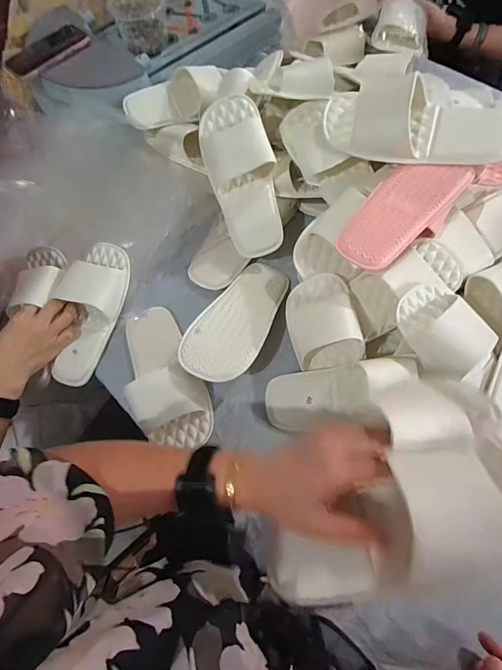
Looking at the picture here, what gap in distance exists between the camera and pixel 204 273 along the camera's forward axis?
636 mm

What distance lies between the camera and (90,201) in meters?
0.646

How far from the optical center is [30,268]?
0.639m

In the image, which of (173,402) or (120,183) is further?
(120,183)

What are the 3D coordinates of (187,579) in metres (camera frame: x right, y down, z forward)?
(-0.058, 0.220, 0.340)

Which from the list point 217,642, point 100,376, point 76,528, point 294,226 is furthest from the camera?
point 294,226

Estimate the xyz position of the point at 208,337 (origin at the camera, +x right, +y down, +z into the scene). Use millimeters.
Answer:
(-59, 3, 525)

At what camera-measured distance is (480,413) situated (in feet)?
1.185

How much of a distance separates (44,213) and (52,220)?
0.058 feet

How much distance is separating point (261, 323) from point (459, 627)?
426 millimetres

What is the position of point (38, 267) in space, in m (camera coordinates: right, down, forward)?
(-0.358, -0.114, 0.636)

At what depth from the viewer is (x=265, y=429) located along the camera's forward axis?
52.5 centimetres

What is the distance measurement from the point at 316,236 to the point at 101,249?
14.08 inches

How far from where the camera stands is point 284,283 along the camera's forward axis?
1.996ft

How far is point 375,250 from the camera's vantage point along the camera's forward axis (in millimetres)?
478

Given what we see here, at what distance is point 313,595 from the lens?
11.63 inches

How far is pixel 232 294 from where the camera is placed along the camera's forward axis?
1.878 ft

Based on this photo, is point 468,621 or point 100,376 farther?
point 100,376

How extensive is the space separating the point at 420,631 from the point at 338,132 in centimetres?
65.2

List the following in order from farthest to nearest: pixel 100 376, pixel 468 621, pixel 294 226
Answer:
pixel 294 226 > pixel 100 376 > pixel 468 621

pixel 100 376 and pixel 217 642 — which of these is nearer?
pixel 217 642

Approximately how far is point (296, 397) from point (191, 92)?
1.907 ft

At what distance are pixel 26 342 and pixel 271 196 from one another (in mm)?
436
